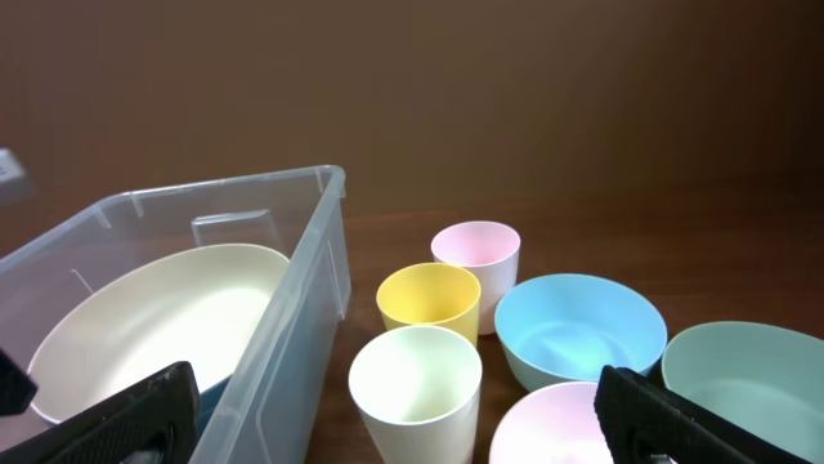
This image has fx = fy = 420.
<question>In a vertically flipped version of this photo, is the mint green round bowl located at (x=742, y=366) on the right or left?
A: left
B: right</question>
<answer>B</answer>
<question>If a marble started at the container located at (x=273, y=210) and rolled straight toward the left edge of the photo, would it cross the photo's centre line?
A: no
B: yes</question>
<answer>A</answer>
